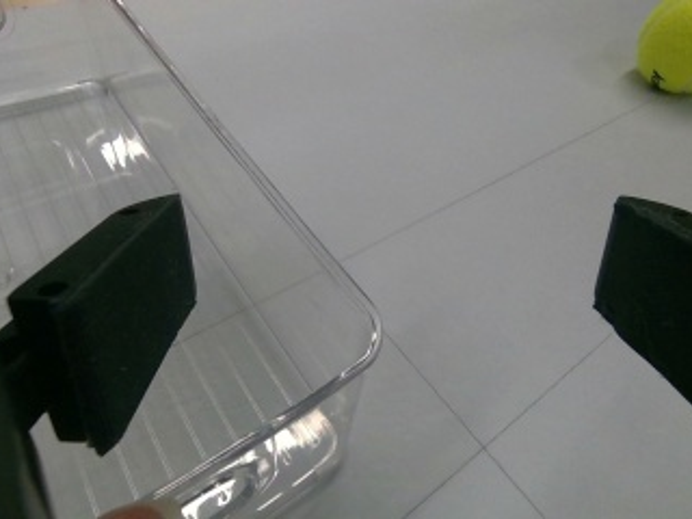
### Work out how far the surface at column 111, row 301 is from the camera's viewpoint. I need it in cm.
7.1

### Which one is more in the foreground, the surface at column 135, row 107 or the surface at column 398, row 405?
surface at column 398, row 405

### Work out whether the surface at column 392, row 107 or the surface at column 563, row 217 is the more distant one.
surface at column 392, row 107

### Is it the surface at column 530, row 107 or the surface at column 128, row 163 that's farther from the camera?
surface at column 530, row 107

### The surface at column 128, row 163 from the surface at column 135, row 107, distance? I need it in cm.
4.8

